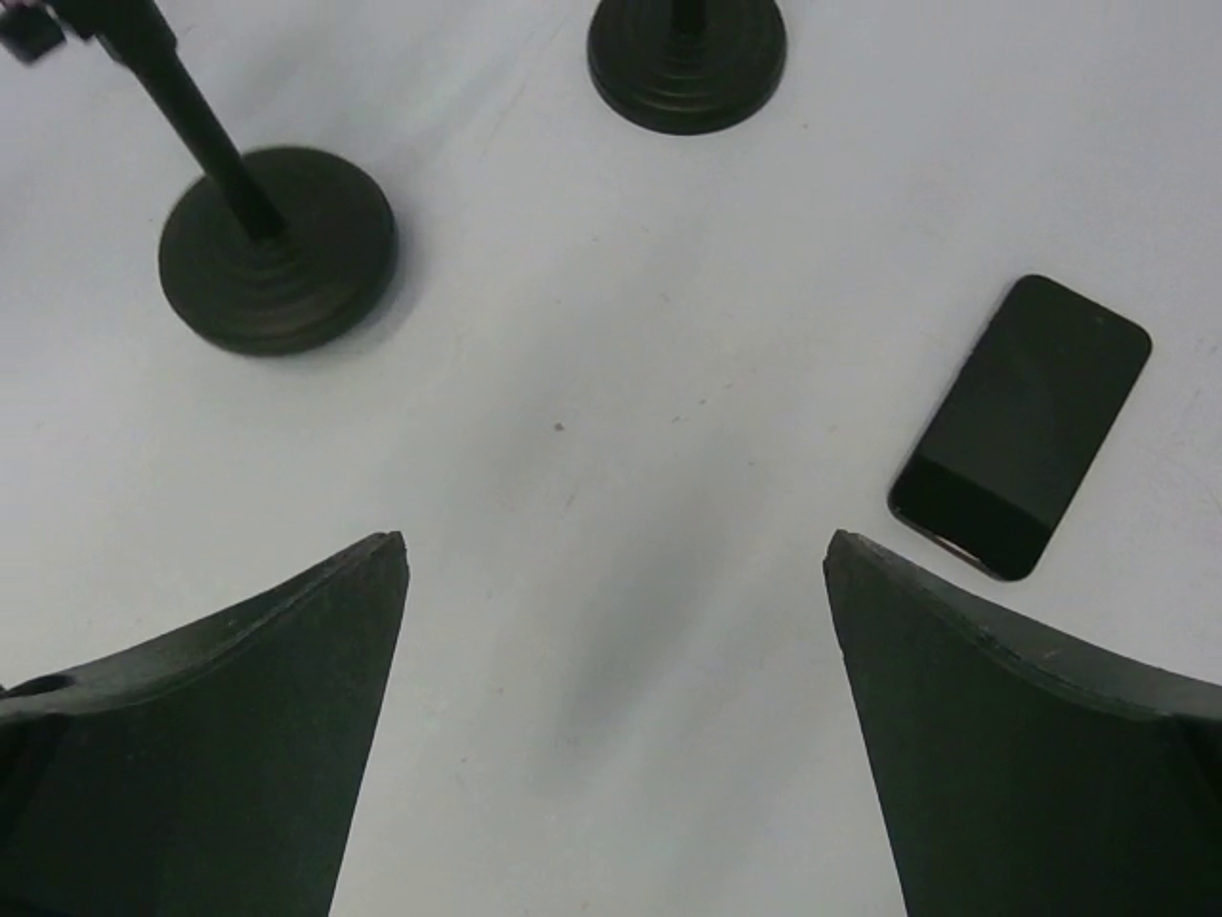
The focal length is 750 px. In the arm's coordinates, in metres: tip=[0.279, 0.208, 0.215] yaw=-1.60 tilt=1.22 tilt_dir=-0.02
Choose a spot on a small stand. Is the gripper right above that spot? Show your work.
Small stand: pixel (676, 65)
Going straight down, the gripper lands at: (636, 645)
Gap right in the image ≈ 0.026 m
Gap up in the image ≈ 0.304 m
Image right, in the arm's axes = (cos(yaw), sin(yaw)) = (cos(-1.60), sin(-1.60)) = (-0.029, -1.000)
Image up, in the arm's axes = (-sin(yaw), cos(yaw)) = (1.000, -0.029)
Move = gap right * image right + gap up * image up = 0.026 * (-0.029, -1.000) + 0.304 * (1.000, -0.029) = (0.303, -0.035) m
Goal = tip + move = (0.279, 0.208) + (0.303, -0.035) = (0.582, 0.173) m
Distance to move = sqrt(0.303^2 + (-0.035)^2) = 0.305 m
Lined up (within 0.02 m)? 0.305 >= 0.02, so no
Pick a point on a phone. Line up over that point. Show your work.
Phone: pixel (999, 463)
Going straight down, the gripper lands at: (636, 645)
Gap right in the image ≈ 0.171 m
Gap up in the image ≈ 0.080 m
Image right, in the arm's axes = (cos(yaw), sin(yaw)) = (cos(-1.60), sin(-1.60)) = (-0.029, -1.000)
Image up, in the arm's axes = (-sin(yaw), cos(yaw)) = (1.000, -0.029)
Move = gap right * image right + gap up * image up = 0.171 * (-0.029, -1.000) + 0.080 * (1.000, -0.029) = (0.075, -0.173) m
Goal = tip + move = (0.279, 0.208) + (0.075, -0.173) = (0.354, 0.035) m
Distance to move = sqrt(0.075^2 + (-0.173)^2) = 0.189 m
Already lined up (within 0.02 m)? 0.189 >= 0.02, so no
